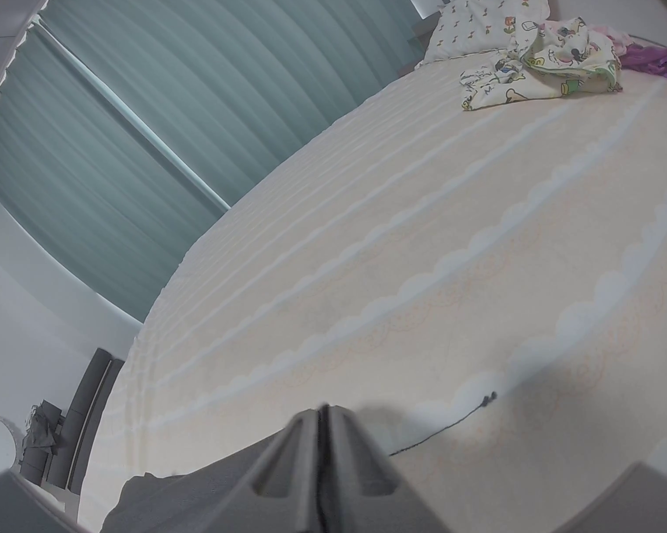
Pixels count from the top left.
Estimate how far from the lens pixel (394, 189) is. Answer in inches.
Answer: 9.5
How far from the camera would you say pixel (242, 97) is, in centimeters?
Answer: 110.6
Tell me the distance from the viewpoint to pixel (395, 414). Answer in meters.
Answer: 0.097
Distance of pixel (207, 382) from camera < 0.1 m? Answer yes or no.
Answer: no
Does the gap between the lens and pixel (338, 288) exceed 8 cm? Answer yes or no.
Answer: yes
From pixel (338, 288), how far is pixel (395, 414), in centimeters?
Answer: 10.8
